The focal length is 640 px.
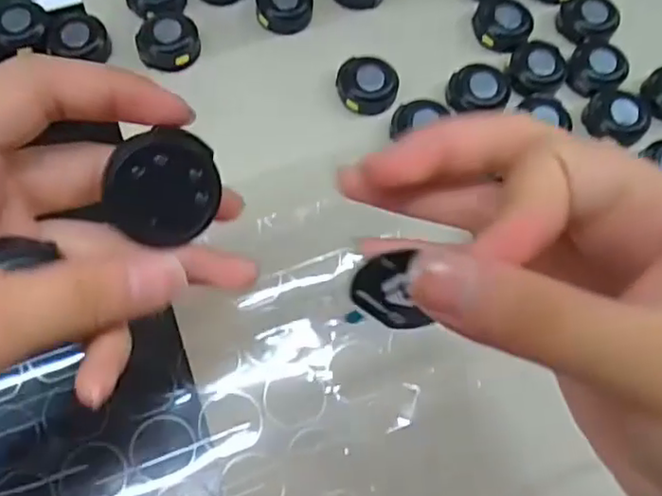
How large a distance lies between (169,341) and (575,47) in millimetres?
256

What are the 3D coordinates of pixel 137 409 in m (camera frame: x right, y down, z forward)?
(-0.081, 0.068, 0.266)

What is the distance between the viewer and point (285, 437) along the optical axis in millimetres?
266

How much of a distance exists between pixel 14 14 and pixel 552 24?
28.2cm

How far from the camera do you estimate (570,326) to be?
12.3 centimetres

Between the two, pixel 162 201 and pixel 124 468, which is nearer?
pixel 162 201

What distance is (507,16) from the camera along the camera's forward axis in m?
0.336

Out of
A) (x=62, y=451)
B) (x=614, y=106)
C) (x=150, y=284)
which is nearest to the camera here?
(x=150, y=284)

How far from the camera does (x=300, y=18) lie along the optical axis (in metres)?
0.334

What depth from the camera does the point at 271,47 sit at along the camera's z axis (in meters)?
0.339

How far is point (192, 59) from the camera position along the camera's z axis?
1.056 ft

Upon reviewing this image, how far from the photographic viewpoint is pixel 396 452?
26.8cm

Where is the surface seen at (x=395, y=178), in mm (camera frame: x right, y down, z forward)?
(15, -17, 154)

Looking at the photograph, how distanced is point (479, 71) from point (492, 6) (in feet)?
0.140

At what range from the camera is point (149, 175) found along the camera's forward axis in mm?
159

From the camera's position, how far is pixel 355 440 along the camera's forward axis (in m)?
0.270

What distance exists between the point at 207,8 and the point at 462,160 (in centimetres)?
23.0

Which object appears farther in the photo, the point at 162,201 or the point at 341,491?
the point at 341,491

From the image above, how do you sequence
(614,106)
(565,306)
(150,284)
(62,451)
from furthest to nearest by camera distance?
1. (614,106)
2. (62,451)
3. (150,284)
4. (565,306)

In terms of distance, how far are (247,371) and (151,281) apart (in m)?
0.127

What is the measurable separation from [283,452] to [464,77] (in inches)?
7.94

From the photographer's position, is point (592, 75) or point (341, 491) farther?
point (592, 75)

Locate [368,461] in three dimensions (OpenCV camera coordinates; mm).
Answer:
(16, 90, 267)
